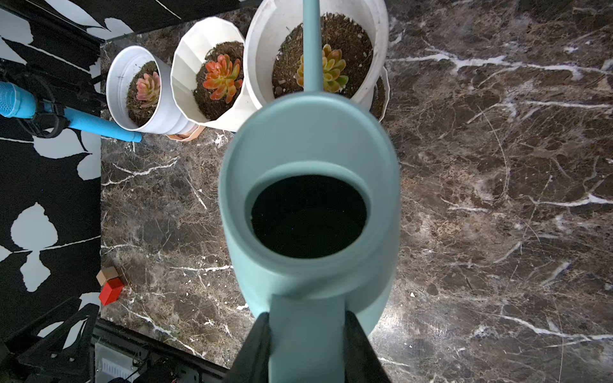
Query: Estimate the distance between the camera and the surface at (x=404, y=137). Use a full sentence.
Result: The surface at (x=404, y=137) appears at a camera distance of 339 mm.
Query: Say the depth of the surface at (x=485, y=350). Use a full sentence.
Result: The camera is separated from the surface at (x=485, y=350) by 312 mm.
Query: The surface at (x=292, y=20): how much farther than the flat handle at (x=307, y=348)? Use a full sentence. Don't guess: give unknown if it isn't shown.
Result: The depth gap between the flat handle at (x=307, y=348) and the farther surface at (x=292, y=20) is 210 mm.
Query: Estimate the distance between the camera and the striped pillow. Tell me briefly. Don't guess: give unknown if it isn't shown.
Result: unknown
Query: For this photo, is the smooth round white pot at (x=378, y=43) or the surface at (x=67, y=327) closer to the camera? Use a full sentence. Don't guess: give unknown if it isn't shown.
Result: Of the two, the smooth round white pot at (x=378, y=43) and the surface at (x=67, y=327), the one nearest the camera is the smooth round white pot at (x=378, y=43).
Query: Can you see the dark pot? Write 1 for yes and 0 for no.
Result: 0
